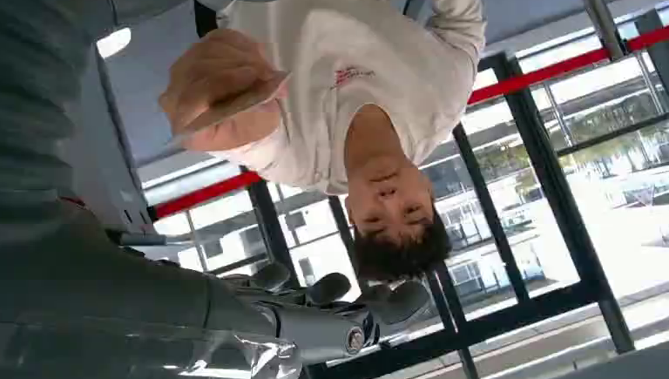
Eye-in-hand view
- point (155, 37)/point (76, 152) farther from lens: Point (155, 37).
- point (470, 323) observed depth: 3.27 metres.
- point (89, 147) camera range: 1.14 metres.
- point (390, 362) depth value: 3.29 metres.
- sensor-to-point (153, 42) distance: 1.99 metres.
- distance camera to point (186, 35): 2.02 metres.
